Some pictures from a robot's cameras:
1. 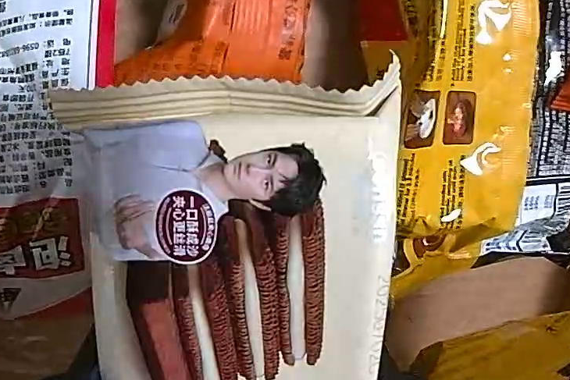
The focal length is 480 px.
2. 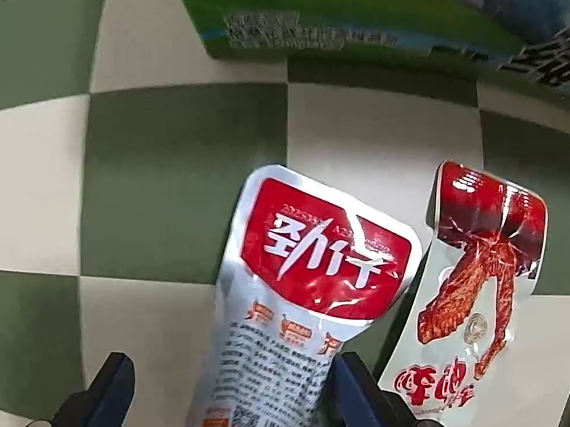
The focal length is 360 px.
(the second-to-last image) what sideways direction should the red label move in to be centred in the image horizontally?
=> right
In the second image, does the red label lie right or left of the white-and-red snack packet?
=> left
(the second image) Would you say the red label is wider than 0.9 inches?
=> yes
